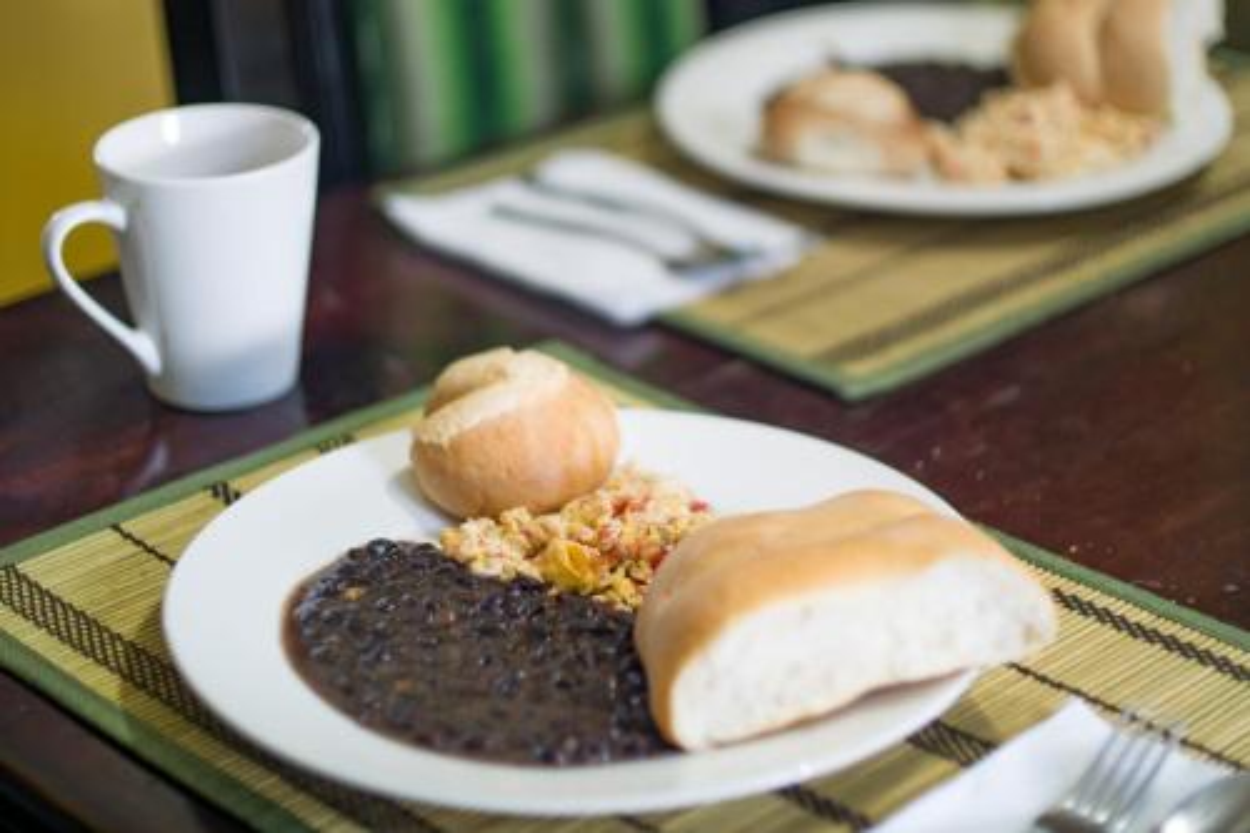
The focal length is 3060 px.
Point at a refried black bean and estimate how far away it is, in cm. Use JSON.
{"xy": [471, 661], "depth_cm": 90.7}
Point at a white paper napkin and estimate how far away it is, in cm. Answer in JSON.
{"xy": [598, 256], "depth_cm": 129.7}
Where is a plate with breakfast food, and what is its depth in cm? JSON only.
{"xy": [591, 604], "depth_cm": 94.1}
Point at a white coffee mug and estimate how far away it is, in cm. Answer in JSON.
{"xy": [206, 248], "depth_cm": 112.9}
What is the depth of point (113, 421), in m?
1.17
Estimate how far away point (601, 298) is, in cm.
125.2
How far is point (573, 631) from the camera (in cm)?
92.4
